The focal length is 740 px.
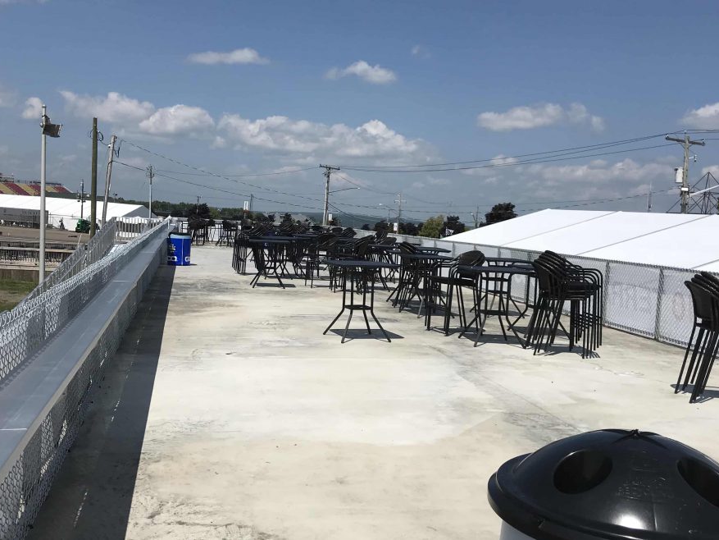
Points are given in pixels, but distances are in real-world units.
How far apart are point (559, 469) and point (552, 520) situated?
0.21 metres

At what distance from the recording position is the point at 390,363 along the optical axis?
28.1 feet

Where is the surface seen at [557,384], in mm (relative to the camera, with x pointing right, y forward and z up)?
(2075, 7850, -1203)

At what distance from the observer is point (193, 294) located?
568 inches

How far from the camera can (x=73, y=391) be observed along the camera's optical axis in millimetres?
5090

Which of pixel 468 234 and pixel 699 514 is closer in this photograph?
pixel 699 514

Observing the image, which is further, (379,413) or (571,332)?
(571,332)

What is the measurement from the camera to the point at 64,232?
76278 millimetres

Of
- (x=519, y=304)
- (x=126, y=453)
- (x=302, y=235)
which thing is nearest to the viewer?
(x=126, y=453)

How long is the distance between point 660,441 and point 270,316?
32.3ft

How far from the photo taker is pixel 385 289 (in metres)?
16.8

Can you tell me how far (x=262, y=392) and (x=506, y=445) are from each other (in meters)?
2.38

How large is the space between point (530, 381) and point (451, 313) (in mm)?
4790

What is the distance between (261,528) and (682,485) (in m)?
2.48

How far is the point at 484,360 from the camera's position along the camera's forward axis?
896cm

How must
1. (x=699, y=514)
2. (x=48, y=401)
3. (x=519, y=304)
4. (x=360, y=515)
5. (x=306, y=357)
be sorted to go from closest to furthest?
(x=699, y=514) < (x=48, y=401) < (x=360, y=515) < (x=306, y=357) < (x=519, y=304)

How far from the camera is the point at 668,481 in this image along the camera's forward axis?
210cm

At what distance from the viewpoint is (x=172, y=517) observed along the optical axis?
4039 millimetres

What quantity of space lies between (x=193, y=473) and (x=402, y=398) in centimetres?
267

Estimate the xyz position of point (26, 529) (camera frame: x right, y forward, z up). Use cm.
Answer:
(-169, 370, -132)

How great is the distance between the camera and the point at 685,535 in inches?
77.6

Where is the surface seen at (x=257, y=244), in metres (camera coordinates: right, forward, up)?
(-2.42, 17.35, 0.59)

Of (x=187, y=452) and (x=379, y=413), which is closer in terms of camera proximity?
(x=187, y=452)
